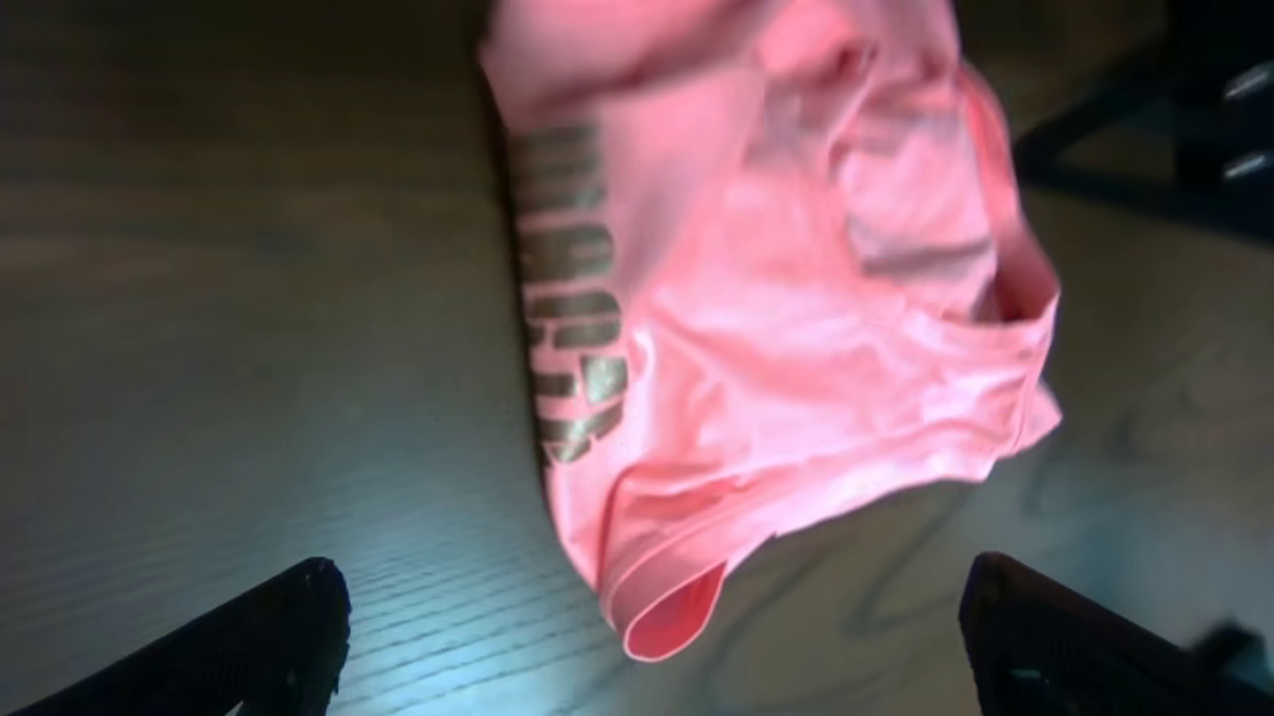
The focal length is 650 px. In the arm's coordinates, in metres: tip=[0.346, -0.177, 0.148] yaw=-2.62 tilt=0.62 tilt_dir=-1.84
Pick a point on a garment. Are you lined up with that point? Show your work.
Garment: pixel (789, 285)
Spot straight below the gripper: (445, 436)
Offset right in the image ~ 0.124 m
Offset up in the image ~ 0.057 m
Image right, in the arm's axes = (cos(yaw), sin(yaw)) = (cos(-2.62), sin(-2.62)) = (-0.867, -0.498)
Image up, in the arm's axes = (-sin(yaw), cos(yaw)) = (0.498, -0.867)
Move = offset right * image right + offset up * image up = 0.124 * (-0.867, -0.498) + 0.057 * (0.498, -0.867) = (-0.079, -0.111) m
Target = tip + move = (0.346, -0.177) + (-0.079, -0.111) = (0.267, -0.288) m
Distance to move = sqrt((-0.079)**2 + (-0.111)**2) = 0.136 m
Lined up (within 0.02 m)? 0.136 >= 0.02, so no
